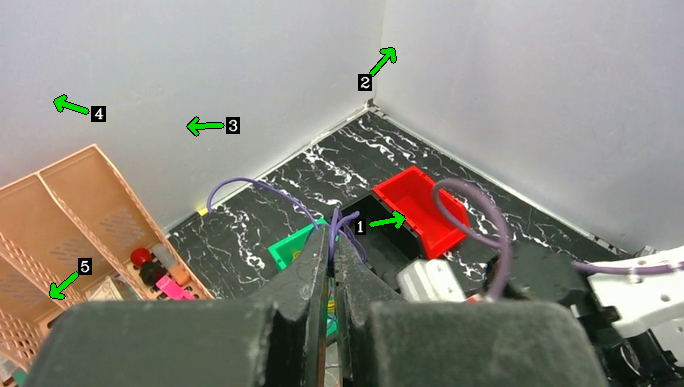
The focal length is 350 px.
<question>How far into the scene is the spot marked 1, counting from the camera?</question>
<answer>66.9 centimetres</answer>
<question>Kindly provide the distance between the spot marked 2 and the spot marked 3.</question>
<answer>55.5 centimetres</answer>
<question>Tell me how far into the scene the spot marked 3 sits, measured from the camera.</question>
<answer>66.7 centimetres</answer>
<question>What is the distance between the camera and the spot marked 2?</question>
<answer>91.3 centimetres</answer>
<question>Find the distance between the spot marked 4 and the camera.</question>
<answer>49.4 centimetres</answer>
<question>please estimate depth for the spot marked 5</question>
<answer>48.6 centimetres</answer>
